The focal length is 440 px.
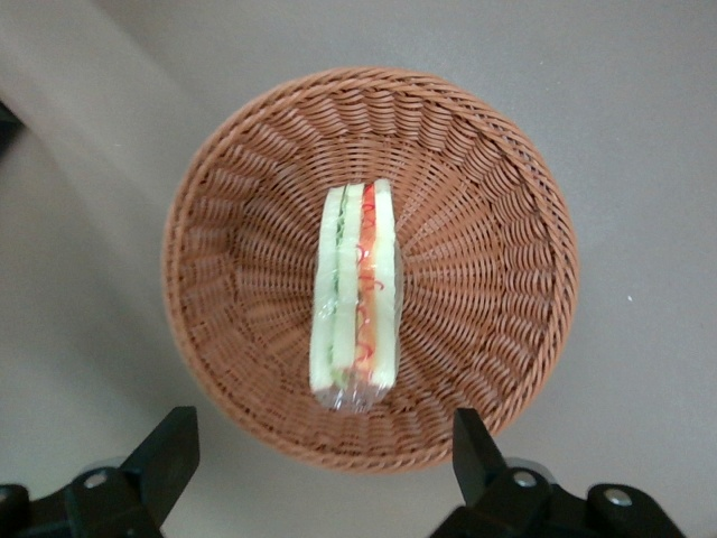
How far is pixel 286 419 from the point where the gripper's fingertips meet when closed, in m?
0.202

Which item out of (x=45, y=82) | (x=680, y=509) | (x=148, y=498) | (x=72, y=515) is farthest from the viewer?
(x=680, y=509)

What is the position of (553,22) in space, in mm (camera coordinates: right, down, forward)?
(137, -179, 306)

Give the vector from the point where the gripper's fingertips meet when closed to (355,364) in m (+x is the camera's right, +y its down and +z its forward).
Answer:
(0.009, -0.003, 0.077)

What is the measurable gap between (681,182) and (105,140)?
1.473 feet

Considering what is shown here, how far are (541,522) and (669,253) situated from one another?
0.317 m

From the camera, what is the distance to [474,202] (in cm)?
32.5

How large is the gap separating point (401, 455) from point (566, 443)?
0.151 metres

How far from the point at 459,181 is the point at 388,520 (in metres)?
0.312

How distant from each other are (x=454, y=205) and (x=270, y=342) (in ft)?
0.608

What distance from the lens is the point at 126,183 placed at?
358 millimetres

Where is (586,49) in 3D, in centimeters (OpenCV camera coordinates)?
(16.1, -16.1, 30.8)

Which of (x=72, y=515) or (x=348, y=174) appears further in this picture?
(x=348, y=174)

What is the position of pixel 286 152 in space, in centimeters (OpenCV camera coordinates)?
(-5.7, -9.2, 32.7)

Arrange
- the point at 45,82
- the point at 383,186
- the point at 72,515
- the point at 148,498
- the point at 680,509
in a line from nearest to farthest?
1. the point at 72,515
2. the point at 148,498
3. the point at 383,186
4. the point at 45,82
5. the point at 680,509

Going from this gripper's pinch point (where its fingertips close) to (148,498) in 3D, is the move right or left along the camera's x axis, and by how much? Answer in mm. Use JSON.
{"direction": "left", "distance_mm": 44}

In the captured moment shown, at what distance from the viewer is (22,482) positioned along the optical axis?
42.9cm

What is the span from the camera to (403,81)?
0.903 ft

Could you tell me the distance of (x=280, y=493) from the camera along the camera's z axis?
0.406 m

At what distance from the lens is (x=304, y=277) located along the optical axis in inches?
13.66

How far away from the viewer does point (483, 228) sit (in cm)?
32.7

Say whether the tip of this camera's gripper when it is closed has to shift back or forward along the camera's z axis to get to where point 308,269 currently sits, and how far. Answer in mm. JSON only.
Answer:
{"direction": "forward", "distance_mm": 181}

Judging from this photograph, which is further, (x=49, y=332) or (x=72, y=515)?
(x=49, y=332)

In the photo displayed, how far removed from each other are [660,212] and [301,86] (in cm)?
27.8

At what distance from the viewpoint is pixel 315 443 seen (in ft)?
1.123

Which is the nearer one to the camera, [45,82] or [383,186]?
[383,186]

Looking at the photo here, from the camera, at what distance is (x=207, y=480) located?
16.16 inches
